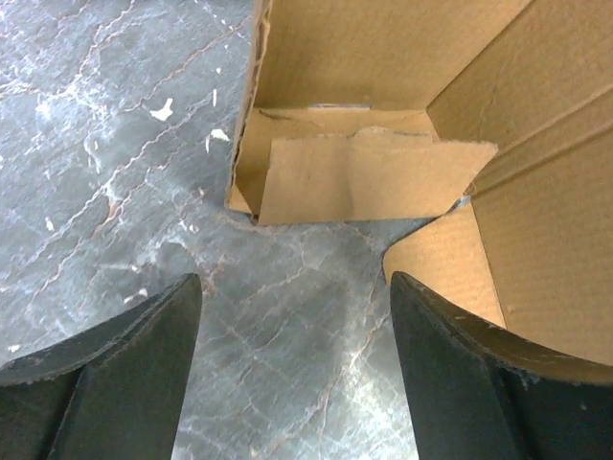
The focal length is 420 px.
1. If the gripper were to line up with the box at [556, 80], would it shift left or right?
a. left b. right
b
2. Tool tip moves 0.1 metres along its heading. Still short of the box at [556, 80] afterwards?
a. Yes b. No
b
